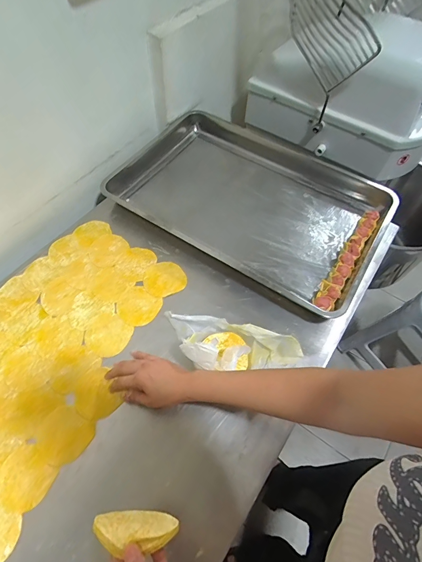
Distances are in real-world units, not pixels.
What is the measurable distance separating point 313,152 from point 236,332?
0.661 metres

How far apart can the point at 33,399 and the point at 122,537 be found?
0.305 meters

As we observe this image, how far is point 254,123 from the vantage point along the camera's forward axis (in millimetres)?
1043

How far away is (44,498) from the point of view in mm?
464

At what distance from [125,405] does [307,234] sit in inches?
20.37

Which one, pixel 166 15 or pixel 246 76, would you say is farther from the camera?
pixel 246 76

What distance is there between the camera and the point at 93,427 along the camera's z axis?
51.2cm

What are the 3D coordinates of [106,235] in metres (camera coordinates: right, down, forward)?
(-0.231, -0.099, 0.710)

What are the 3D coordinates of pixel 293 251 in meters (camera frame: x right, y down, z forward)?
(0.182, -0.064, 0.708)

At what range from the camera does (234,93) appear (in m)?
1.067

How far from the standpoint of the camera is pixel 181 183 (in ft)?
2.816

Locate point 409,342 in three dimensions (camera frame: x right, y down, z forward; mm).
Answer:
(830, 256, 1348)

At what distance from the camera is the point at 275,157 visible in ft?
2.735

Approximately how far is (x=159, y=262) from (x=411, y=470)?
1.819 ft

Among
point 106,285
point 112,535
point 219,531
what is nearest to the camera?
point 112,535

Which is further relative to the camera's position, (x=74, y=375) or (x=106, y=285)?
(x=106, y=285)

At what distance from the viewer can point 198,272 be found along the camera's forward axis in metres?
0.674

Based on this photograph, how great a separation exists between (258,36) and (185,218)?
28.52 inches

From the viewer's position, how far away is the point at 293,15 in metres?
0.766

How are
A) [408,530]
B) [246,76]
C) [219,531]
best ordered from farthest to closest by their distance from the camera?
[246,76] > [219,531] > [408,530]

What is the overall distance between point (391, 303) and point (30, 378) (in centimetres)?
154.9

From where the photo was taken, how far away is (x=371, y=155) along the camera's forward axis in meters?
0.871
